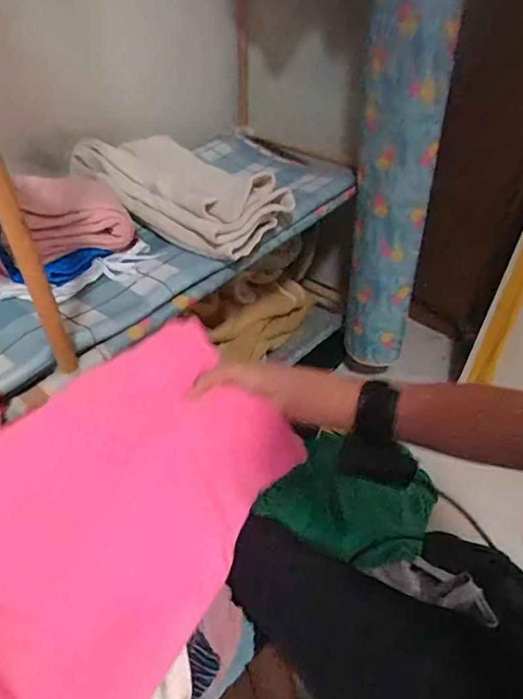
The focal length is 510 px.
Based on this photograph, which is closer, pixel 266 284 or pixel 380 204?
pixel 380 204

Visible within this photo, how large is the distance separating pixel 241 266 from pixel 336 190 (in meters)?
0.30

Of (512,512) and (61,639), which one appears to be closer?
(61,639)

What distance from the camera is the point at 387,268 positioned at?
102.5cm

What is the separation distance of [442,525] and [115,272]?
840 mm

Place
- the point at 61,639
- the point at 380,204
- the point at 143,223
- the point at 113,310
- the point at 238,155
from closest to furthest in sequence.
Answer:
the point at 61,639 → the point at 113,310 → the point at 143,223 → the point at 380,204 → the point at 238,155

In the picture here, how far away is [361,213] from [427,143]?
18.4cm

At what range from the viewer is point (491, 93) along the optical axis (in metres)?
0.78

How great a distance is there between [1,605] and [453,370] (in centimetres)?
119.7

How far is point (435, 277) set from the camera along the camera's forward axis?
4.304 feet

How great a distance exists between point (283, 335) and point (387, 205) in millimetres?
411

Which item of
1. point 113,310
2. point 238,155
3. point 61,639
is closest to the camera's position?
point 61,639

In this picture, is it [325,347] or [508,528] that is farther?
[325,347]

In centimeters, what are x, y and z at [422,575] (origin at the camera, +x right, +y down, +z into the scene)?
(26.9, 37.7, 84.4)

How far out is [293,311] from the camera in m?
1.29

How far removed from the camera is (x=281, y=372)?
505 mm

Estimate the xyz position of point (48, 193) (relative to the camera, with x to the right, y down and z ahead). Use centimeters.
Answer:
(-33.5, -24.5, 79.4)

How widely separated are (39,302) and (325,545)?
0.55 metres

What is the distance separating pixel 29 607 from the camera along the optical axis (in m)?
0.40

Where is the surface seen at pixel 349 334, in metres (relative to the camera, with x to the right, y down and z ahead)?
(0.205, -0.035, 1.183)

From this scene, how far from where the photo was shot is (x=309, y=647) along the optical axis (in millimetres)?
568

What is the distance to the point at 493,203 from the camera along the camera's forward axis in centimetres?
114.2

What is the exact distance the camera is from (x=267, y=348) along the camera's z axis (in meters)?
1.24
